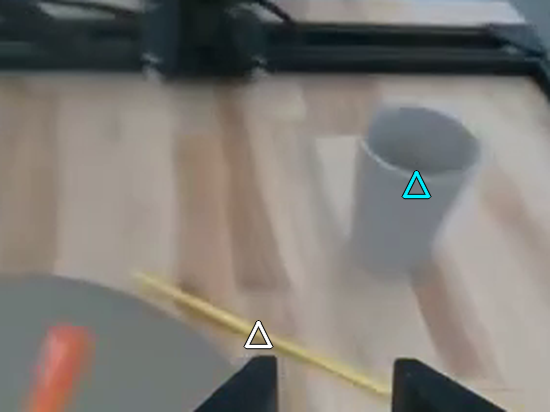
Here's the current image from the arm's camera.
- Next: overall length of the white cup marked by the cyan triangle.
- approx. 4.8 inches
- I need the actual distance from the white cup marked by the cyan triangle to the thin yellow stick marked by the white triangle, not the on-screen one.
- approx. 5.6 inches
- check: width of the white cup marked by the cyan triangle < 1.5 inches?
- no
